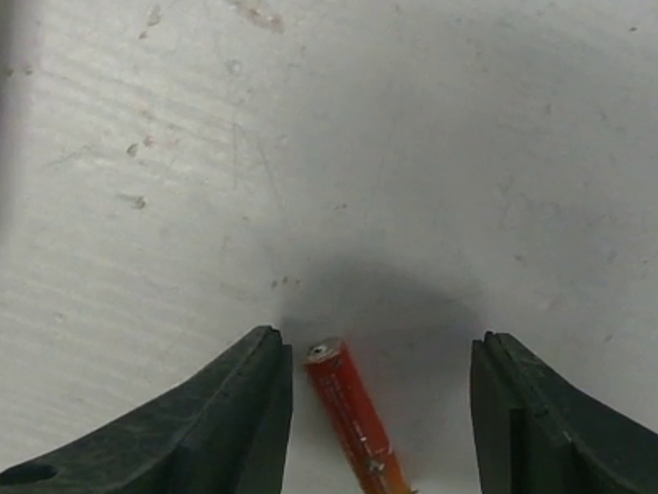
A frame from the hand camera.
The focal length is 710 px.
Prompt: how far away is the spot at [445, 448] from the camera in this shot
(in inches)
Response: Estimated at 6.4 inches.

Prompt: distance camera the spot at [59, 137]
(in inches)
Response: That's 5.8 inches.

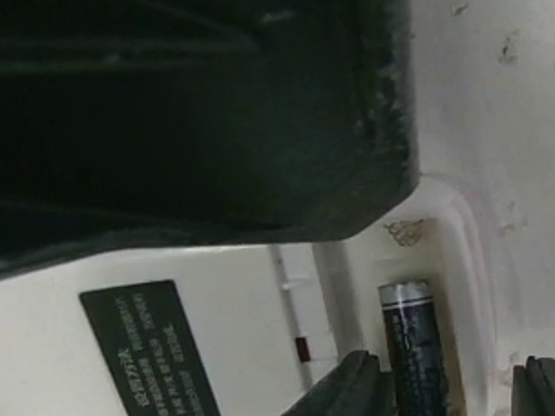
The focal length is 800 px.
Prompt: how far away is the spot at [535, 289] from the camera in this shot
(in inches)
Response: Estimated at 5.8 inches.

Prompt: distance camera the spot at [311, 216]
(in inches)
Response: That's 2.9 inches.

